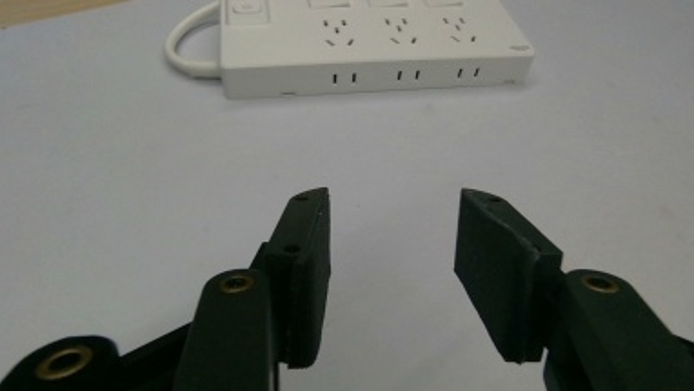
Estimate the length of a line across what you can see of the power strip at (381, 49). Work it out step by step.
True size: about 20.8 cm
Endpoints: (220, 49), (531, 49)
Size in the image = 531 - 220 = 311 px
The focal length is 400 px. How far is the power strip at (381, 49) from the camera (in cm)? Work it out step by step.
Depth = focal length * true size / size in the image = 400 * 20.8 / 311 = 26.8 cm
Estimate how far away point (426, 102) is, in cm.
26.6
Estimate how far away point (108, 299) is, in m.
0.175
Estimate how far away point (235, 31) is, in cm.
25.6
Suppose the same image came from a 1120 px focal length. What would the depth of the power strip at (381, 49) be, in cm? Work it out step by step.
Depth = focal length * true size / size in the image = 1120 * 20.8 / 311 = 74.9 cm
